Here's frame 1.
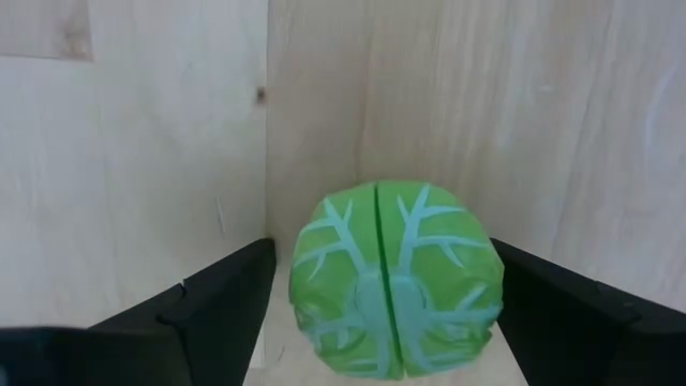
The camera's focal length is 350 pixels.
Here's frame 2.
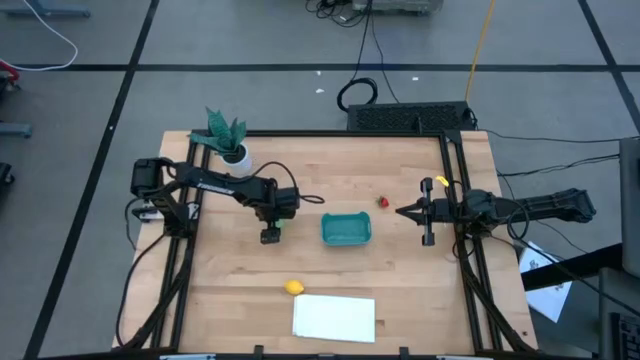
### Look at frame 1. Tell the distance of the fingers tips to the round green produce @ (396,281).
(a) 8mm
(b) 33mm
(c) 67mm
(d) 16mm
b

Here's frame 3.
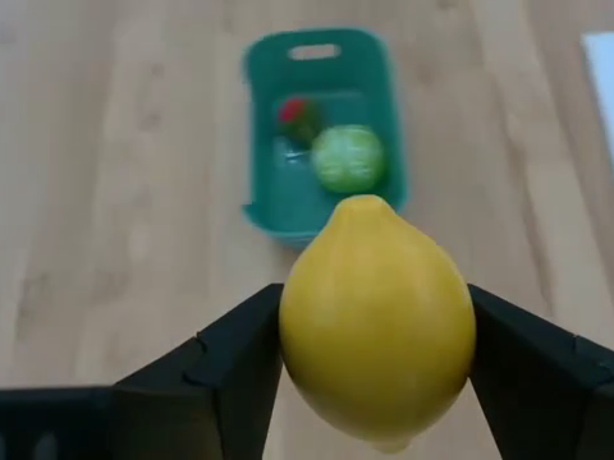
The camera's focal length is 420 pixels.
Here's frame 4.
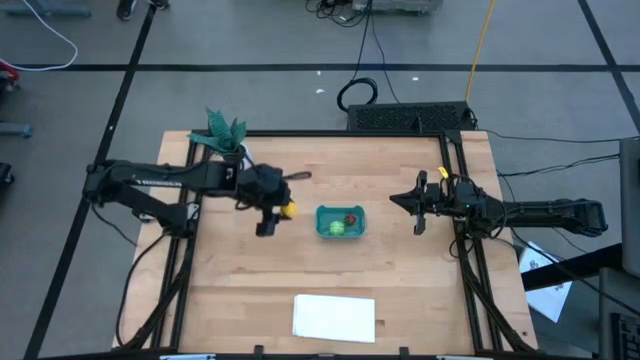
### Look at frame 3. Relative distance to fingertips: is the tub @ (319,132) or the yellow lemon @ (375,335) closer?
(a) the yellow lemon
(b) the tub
a

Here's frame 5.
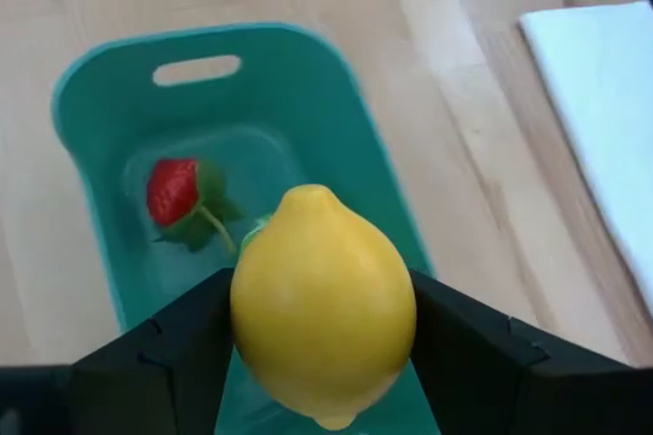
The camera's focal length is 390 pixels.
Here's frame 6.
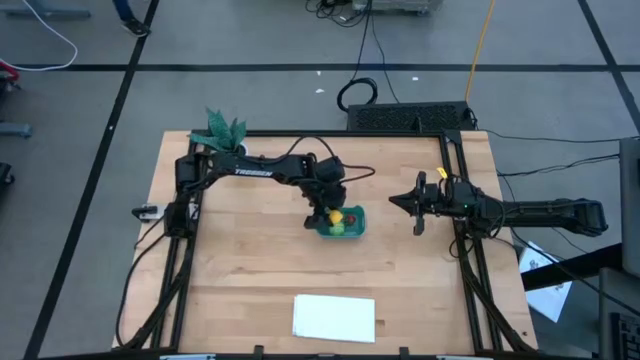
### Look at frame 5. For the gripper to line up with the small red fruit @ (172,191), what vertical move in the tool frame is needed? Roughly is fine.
up 15mm

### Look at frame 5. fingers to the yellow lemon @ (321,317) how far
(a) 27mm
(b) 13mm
a

